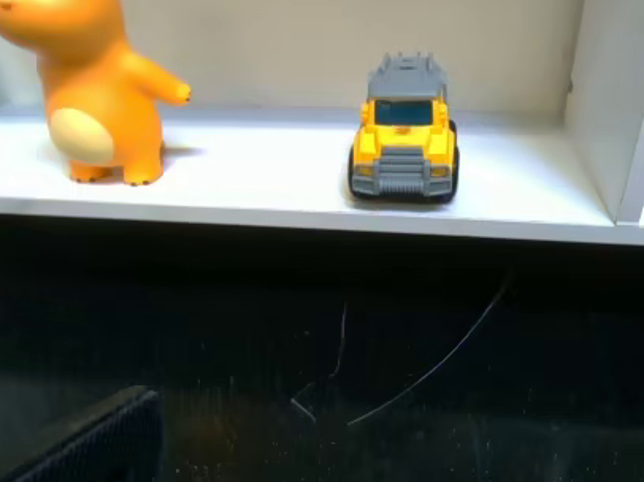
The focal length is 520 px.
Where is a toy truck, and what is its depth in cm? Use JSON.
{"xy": [403, 154], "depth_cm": 27.4}
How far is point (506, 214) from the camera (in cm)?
29.3
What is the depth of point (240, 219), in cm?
31.1
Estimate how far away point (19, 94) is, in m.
0.496
